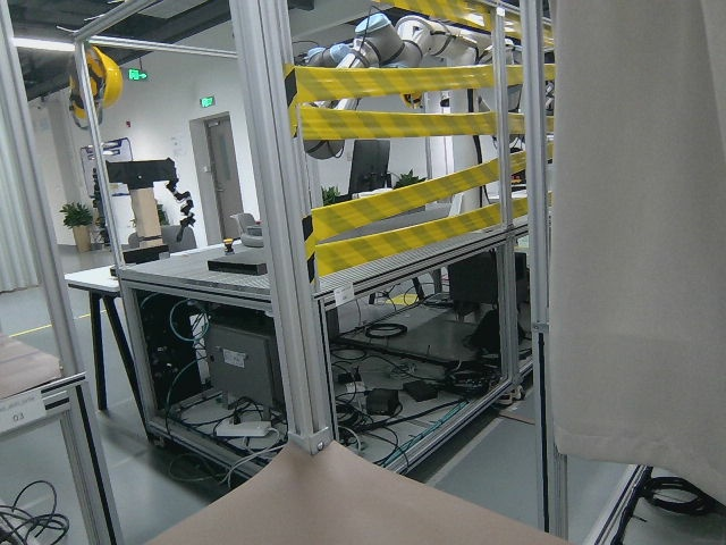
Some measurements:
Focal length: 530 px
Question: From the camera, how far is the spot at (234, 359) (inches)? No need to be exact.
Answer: 88 inches

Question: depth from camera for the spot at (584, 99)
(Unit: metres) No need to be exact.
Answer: 0.87 metres

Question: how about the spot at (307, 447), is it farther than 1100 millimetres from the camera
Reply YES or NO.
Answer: NO

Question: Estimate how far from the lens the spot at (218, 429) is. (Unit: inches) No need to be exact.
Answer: 84 inches

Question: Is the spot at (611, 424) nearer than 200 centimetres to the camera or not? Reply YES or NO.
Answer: YES

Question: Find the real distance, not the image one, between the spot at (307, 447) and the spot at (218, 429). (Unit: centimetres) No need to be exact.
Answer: 173 centimetres

